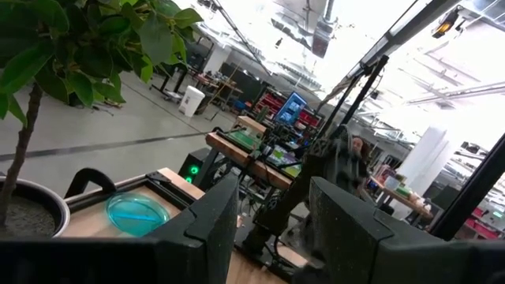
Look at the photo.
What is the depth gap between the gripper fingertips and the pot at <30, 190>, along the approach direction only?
8.0 inches.
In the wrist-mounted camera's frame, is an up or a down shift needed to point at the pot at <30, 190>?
Down.
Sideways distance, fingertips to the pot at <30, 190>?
12.4 inches to the left.
